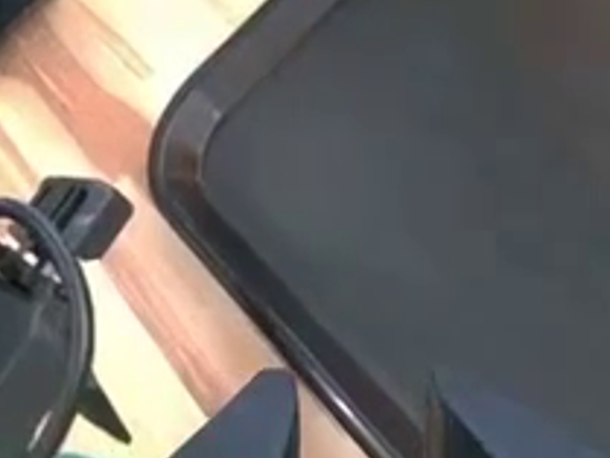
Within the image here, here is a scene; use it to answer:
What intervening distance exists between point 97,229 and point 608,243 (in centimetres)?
21.2

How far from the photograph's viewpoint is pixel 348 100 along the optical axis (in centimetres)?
51.1

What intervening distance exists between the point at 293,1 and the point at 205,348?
0.210 m

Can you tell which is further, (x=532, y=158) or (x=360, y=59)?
(x=360, y=59)

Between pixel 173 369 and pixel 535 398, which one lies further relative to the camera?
pixel 173 369

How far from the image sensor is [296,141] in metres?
0.514

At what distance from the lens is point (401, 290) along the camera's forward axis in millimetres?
436

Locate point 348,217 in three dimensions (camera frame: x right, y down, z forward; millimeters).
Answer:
(22, -6, 471)

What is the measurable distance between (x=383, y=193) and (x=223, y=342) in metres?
0.109

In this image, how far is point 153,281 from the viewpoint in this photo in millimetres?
516

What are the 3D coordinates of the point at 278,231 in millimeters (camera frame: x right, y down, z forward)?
(-14, 2, 487)

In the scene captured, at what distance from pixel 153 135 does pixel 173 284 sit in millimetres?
94

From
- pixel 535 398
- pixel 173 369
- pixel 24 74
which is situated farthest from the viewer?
pixel 24 74

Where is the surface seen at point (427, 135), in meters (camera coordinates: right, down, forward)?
(0.061, -0.046, 0.472)

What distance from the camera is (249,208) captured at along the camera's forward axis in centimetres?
50.6

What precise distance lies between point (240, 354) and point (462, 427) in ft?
1.250

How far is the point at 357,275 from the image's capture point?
451mm

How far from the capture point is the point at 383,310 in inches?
17.10

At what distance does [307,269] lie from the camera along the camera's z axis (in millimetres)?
467

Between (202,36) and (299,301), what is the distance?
8.65 inches

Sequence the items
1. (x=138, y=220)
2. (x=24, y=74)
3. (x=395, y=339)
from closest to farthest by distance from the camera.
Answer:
(x=395, y=339), (x=138, y=220), (x=24, y=74)

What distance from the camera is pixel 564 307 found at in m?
0.394
